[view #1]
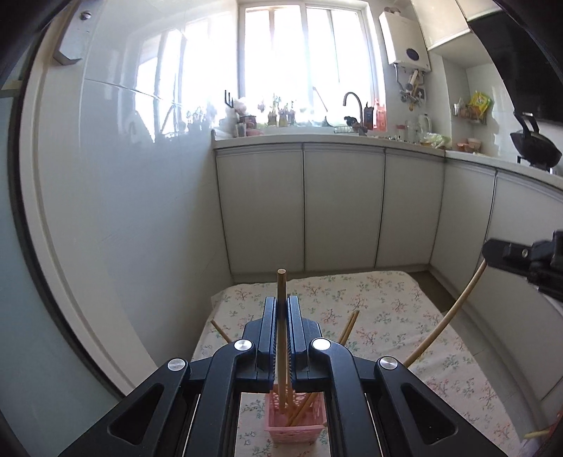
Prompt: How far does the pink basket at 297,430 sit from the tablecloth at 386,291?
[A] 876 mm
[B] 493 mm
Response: [B] 493 mm

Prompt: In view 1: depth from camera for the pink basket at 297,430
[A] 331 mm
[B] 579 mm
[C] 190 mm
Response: [C] 190 mm

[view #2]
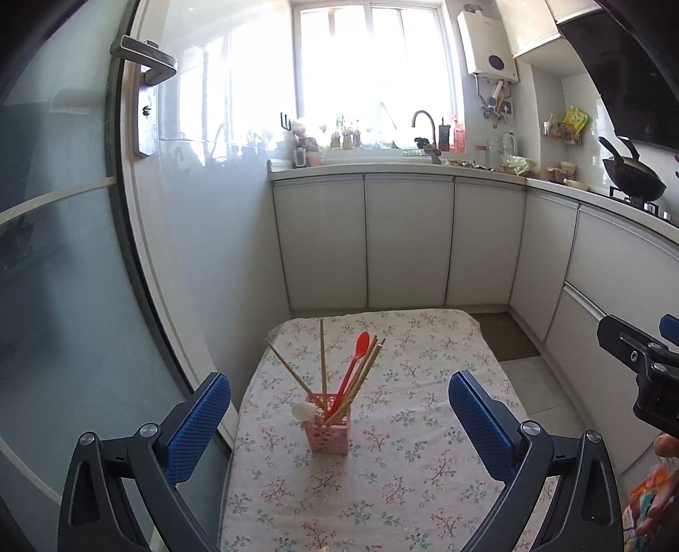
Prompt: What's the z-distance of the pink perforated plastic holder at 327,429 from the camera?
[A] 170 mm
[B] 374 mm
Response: [B] 374 mm

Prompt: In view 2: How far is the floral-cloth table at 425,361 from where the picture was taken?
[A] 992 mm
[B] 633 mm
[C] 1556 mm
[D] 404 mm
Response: [B] 633 mm

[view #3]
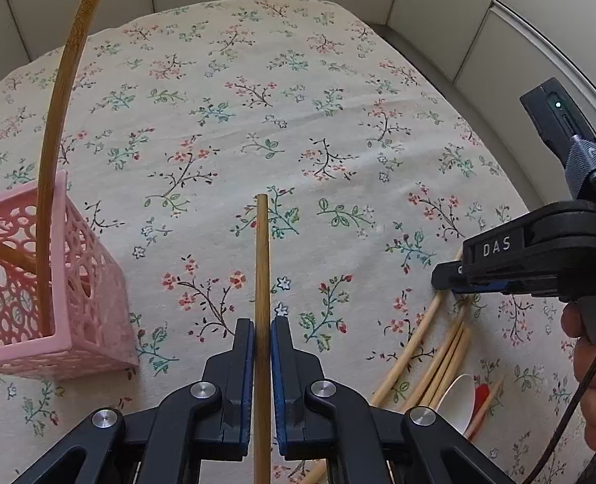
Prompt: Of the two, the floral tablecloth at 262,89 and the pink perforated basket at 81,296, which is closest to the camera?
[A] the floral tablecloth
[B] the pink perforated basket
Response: [B] the pink perforated basket

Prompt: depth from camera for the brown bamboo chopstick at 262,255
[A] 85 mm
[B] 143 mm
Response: [B] 143 mm

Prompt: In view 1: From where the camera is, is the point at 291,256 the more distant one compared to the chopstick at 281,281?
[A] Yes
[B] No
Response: [A] Yes

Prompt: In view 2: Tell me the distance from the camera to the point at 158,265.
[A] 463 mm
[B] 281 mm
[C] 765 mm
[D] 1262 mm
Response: [B] 281 mm

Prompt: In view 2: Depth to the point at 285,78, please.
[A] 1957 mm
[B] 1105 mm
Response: [B] 1105 mm

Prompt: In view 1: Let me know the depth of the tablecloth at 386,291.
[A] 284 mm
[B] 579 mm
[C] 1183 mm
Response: [B] 579 mm

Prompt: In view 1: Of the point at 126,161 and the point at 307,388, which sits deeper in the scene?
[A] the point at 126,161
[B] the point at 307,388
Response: [A] the point at 126,161

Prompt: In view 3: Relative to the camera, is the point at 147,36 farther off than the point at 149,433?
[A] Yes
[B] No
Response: [A] Yes

